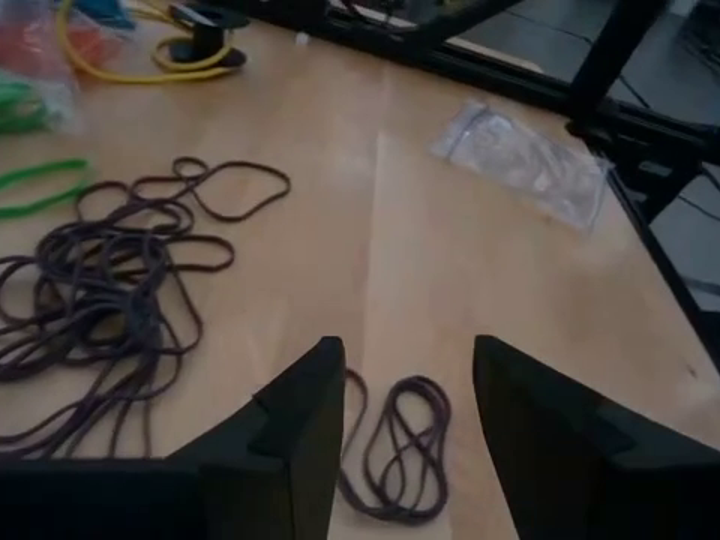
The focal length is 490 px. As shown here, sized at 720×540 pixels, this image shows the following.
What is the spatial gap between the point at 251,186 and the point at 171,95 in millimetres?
125

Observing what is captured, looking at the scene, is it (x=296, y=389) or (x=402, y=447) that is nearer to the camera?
(x=296, y=389)

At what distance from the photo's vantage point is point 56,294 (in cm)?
22.1

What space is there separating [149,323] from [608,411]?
0.657ft

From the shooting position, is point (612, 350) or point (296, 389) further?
point (612, 350)

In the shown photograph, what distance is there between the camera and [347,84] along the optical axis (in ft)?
1.601

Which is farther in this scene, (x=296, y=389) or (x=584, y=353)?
(x=584, y=353)

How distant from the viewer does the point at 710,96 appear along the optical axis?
3517 mm

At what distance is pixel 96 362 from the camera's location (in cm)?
20.6

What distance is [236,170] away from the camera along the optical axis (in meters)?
0.334

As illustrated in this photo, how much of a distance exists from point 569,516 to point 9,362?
21.0 cm

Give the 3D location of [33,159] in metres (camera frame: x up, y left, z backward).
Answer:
(0.065, 0.192, -0.288)

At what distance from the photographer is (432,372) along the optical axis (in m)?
0.254

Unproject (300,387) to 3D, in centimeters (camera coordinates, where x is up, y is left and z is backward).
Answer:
(-1.9, 1.0, -7.9)

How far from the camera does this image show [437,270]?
0.314 metres

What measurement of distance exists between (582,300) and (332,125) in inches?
9.68

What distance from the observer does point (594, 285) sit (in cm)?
35.3

